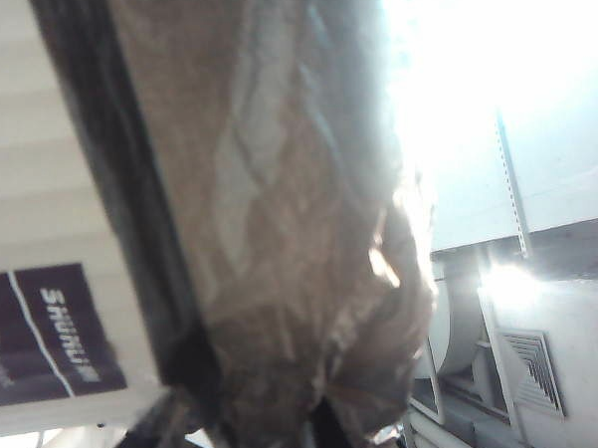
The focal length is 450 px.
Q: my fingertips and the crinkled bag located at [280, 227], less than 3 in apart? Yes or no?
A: yes
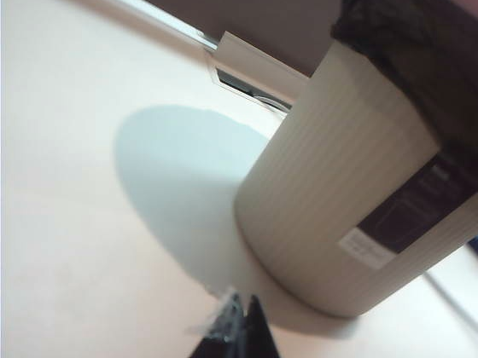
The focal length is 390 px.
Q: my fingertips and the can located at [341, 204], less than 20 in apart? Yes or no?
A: yes
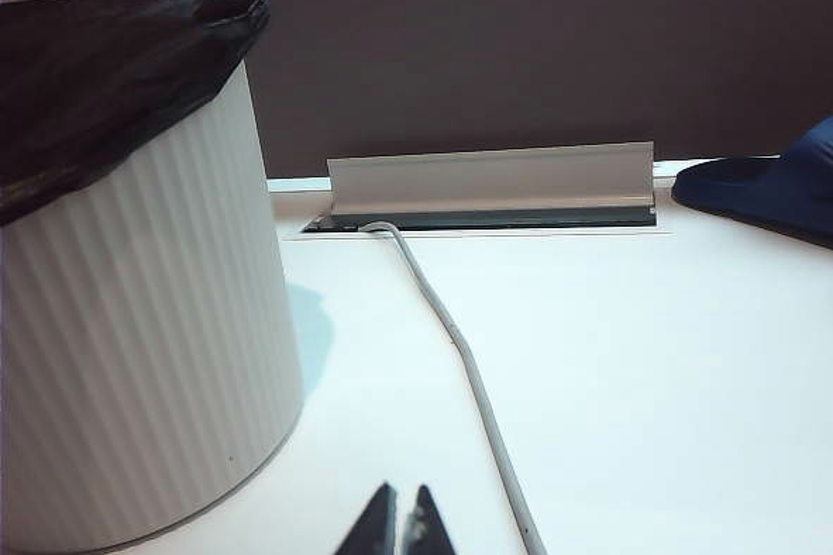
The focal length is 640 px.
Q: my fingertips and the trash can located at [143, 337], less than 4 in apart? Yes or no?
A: no
